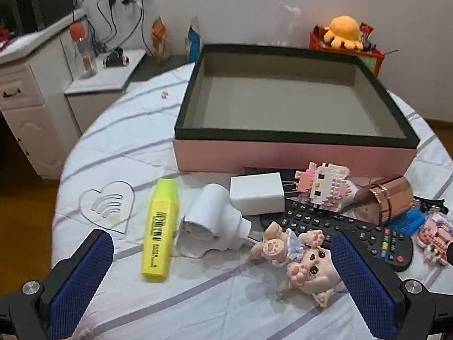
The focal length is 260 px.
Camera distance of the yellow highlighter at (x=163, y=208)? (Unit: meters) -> 0.238 meters, roughly.
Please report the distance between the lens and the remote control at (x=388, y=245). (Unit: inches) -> The depth is 7.3 inches.
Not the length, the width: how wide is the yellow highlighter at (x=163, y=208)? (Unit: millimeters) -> I'd put it at 26 millimeters.
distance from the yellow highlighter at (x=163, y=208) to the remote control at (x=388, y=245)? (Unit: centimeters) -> Somewhere around 20.8 centimeters.
